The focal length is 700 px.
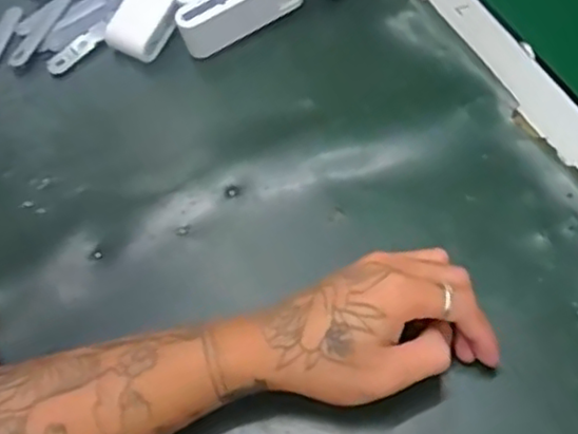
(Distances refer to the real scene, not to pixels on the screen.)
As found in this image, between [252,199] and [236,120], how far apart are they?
67 millimetres

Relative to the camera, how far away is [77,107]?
1.882ft

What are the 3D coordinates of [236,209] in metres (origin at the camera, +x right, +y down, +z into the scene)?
(-0.036, -0.005, 0.513)

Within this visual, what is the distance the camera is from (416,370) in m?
0.39

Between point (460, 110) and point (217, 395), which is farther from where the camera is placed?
point (460, 110)

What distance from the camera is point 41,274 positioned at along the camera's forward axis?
49.4 cm

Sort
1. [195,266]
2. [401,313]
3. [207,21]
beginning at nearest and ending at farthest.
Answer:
[401,313] < [195,266] < [207,21]

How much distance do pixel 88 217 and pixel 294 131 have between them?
0.16 meters

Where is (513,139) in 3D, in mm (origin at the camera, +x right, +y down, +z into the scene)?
(165, -56, 507)

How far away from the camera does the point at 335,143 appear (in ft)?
1.74

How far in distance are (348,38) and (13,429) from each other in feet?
1.23

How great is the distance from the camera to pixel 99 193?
0.53 metres

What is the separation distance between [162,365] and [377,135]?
239mm

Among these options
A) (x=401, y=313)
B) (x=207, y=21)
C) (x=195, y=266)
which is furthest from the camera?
(x=207, y=21)

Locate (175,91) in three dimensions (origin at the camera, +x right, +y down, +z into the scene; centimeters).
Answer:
(-8.8, -9.8, 56.7)

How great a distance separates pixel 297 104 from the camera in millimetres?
550

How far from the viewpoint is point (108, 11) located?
595mm

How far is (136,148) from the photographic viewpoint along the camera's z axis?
540 millimetres

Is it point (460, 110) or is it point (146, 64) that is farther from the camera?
point (146, 64)

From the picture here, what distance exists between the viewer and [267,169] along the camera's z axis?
0.52 m

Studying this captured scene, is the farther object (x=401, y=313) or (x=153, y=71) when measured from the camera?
(x=153, y=71)

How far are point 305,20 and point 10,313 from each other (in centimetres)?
32.1

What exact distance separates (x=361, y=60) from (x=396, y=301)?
24.2 cm
